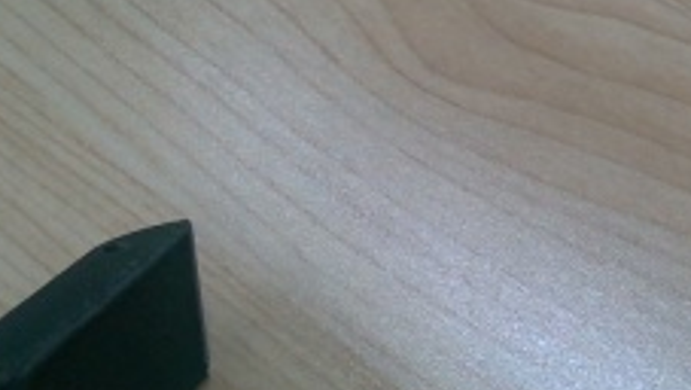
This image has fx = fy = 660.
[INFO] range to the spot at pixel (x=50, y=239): 0.11 m.
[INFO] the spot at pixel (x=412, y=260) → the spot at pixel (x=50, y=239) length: 0.06 m.
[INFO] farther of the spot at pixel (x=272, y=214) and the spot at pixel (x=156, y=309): The spot at pixel (x=272, y=214).
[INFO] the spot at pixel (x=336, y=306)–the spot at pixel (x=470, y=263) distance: 0.02 m.
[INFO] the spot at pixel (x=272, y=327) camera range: 0.10 m.
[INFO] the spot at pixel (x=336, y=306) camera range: 0.10 m.
